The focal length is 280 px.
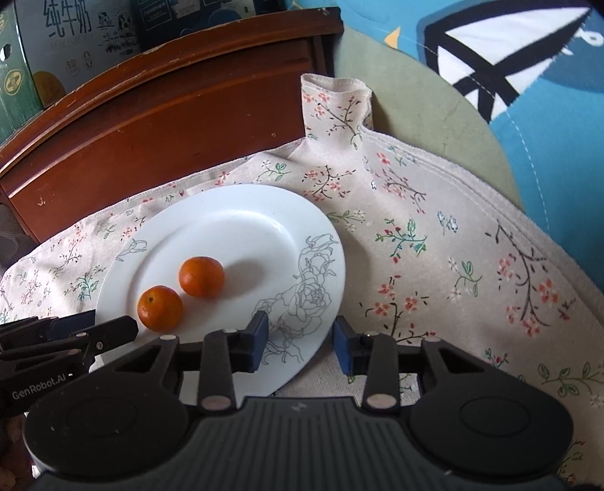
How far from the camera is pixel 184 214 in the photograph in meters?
0.250

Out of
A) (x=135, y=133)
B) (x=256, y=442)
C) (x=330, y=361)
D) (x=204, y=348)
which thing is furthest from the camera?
(x=135, y=133)

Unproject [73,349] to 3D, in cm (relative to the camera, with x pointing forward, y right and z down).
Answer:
(11.0, -12.2, 5.2)

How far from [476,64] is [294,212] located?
17.0 centimetres

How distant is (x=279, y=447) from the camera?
43mm

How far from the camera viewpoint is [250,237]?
22.4 cm

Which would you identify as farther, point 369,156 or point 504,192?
point 369,156

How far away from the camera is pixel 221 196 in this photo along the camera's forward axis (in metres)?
0.254

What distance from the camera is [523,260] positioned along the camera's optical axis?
93 mm

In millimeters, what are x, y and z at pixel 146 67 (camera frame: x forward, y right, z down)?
(185, -137, -170)

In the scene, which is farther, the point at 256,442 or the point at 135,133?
the point at 135,133

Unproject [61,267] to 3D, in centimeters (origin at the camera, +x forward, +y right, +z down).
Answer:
(25.4, -29.1, 1.6)

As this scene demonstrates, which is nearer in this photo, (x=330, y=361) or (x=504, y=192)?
(x=504, y=192)

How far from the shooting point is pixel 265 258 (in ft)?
0.681

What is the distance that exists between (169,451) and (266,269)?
16.4cm

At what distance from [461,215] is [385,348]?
8.9 cm

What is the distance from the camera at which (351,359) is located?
94 millimetres

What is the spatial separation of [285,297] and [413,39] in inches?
7.06

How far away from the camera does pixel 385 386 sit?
0.063m

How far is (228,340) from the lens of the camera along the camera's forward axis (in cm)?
9.9

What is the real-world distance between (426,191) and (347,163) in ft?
0.426

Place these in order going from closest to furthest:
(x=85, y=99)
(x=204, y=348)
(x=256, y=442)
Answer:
1. (x=256, y=442)
2. (x=204, y=348)
3. (x=85, y=99)

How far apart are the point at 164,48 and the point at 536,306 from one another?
31.6 cm
